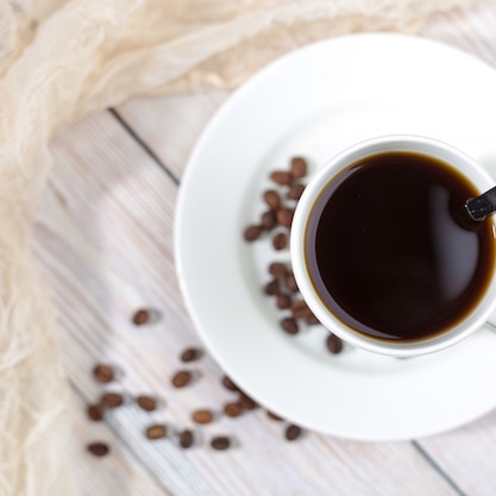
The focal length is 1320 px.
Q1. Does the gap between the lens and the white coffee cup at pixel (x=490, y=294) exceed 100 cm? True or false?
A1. False

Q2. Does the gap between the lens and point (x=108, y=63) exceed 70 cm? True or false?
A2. False

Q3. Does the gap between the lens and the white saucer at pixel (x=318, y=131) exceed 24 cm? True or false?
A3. True

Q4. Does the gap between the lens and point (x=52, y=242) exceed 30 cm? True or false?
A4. True

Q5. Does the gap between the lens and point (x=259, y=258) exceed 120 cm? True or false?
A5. False

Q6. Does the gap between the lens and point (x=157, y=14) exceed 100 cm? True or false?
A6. False

